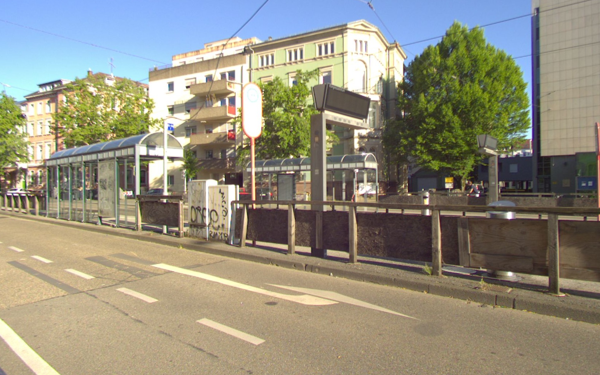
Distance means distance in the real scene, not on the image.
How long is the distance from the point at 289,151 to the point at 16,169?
53229mm

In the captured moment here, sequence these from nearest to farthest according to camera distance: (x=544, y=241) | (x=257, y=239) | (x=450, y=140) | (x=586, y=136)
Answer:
(x=544, y=241) → (x=257, y=239) → (x=450, y=140) → (x=586, y=136)

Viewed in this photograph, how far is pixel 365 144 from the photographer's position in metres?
34.6

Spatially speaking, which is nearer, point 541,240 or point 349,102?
point 541,240

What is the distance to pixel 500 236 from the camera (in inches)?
200

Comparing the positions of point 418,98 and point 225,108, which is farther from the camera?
point 225,108

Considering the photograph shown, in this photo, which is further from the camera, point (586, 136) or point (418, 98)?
point (586, 136)

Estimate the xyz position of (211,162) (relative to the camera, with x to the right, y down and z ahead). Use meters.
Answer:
(-9.57, -2.63, 40.84)

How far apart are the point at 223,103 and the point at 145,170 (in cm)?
2449

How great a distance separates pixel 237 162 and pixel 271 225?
111 ft

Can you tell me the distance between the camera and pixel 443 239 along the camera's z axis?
5.54 m

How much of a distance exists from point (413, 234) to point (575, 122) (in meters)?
34.8

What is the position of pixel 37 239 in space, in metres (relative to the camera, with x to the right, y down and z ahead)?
(-7.63, 1.46, 10.92)

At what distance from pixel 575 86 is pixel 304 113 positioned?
2296 cm

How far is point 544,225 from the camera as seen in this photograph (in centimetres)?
476

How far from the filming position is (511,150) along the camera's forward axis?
111ft

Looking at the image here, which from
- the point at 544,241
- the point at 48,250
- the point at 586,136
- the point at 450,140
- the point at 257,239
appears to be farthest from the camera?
the point at 586,136

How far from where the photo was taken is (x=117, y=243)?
991cm

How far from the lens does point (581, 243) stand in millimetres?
4548

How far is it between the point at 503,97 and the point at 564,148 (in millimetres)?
7865

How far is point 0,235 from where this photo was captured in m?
12.0

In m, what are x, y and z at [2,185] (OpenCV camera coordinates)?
(-50.44, -0.27, 63.48)

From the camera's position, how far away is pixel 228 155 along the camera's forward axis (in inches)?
1647
